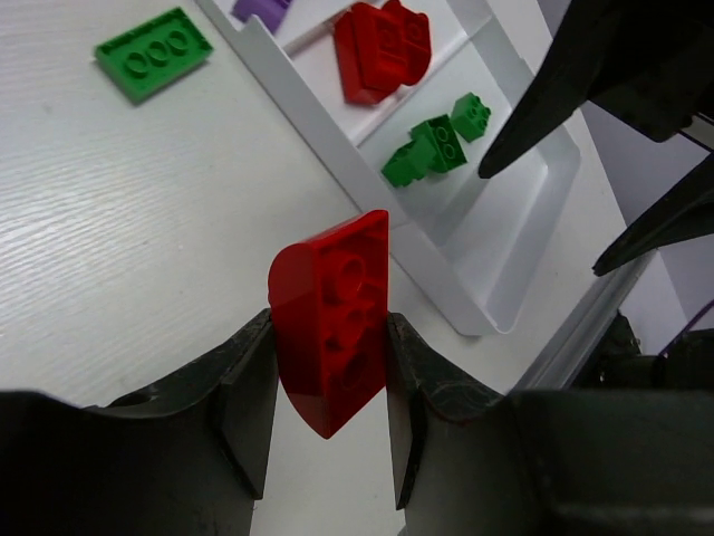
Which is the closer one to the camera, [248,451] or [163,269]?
[248,451]

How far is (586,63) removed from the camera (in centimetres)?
17.9

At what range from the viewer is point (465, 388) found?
8.2 centimetres

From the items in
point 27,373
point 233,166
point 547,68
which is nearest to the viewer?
point 547,68

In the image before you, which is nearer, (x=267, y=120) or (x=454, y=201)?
(x=267, y=120)

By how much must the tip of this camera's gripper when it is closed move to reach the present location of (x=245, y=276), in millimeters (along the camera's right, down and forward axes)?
(-61, -14, 132)

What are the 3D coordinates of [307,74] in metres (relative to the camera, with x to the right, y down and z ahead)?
(-0.031, -0.150, 0.330)

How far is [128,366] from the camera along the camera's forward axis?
23.5 cm

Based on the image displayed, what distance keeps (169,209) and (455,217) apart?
9.97 inches

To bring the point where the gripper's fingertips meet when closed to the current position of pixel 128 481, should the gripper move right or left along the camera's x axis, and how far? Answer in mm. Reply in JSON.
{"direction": "left", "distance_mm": 22}

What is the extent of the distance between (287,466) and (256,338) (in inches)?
7.76

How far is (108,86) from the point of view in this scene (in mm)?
250

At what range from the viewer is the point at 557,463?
0.03 meters

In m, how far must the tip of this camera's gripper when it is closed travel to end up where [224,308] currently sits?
0.14

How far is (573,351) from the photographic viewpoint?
492mm

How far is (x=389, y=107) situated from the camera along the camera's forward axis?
1.231 feet

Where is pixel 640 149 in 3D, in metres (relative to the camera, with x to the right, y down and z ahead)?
(0.418, -0.176, 0.620)

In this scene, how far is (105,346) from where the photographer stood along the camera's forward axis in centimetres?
23.0

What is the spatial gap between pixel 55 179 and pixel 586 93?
0.27m

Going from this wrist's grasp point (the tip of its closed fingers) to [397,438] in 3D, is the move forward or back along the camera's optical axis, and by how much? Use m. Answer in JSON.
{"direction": "back", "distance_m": 0.042}

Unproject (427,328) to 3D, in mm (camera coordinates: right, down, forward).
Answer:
(67, 48, 369)

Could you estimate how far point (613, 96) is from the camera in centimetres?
20.1

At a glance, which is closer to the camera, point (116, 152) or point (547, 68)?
point (547, 68)

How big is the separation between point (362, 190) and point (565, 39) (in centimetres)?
17.8

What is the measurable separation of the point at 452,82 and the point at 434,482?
0.44 metres

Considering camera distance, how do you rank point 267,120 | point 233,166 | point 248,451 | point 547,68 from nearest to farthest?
point 248,451
point 547,68
point 233,166
point 267,120

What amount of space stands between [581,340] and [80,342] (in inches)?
19.63
